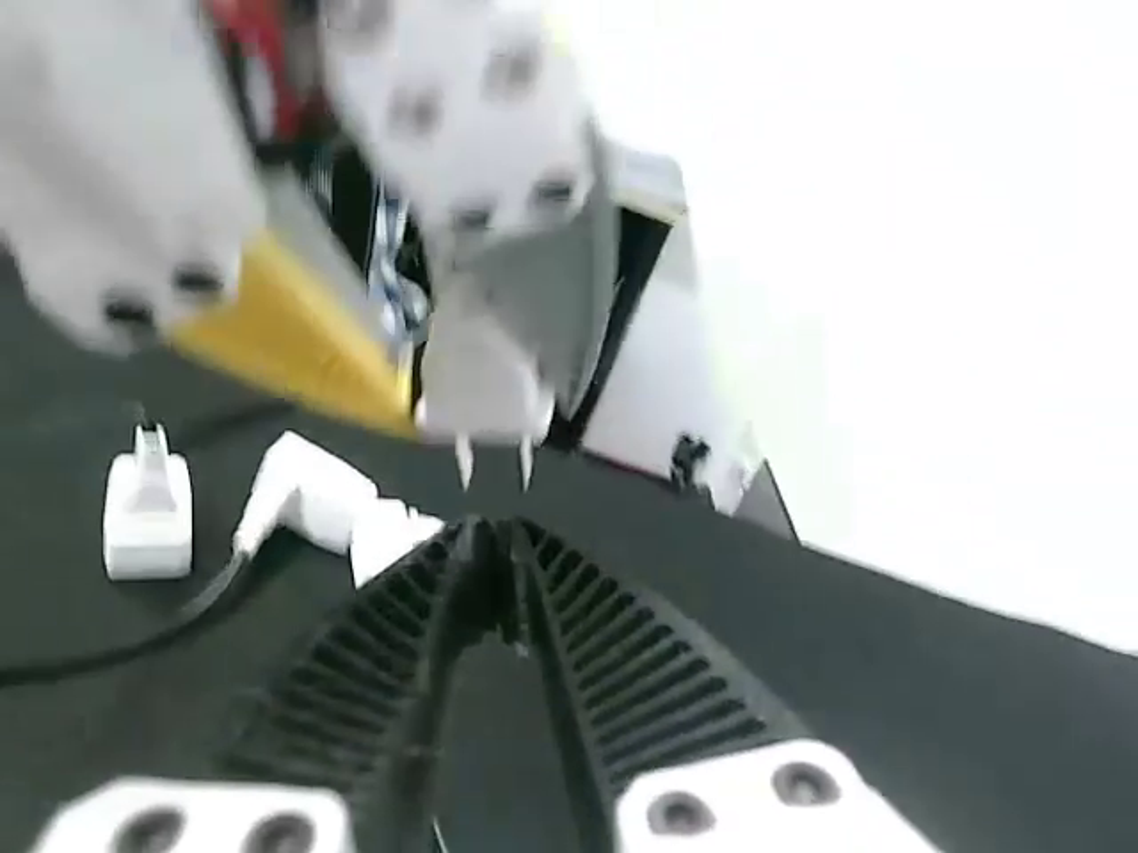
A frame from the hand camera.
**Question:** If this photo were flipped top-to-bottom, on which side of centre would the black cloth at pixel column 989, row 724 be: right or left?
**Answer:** right

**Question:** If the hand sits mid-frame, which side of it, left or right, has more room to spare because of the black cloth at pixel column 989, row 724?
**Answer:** left

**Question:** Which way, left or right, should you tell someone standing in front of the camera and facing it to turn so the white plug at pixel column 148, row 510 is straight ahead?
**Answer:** right

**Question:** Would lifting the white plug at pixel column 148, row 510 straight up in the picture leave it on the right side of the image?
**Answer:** no

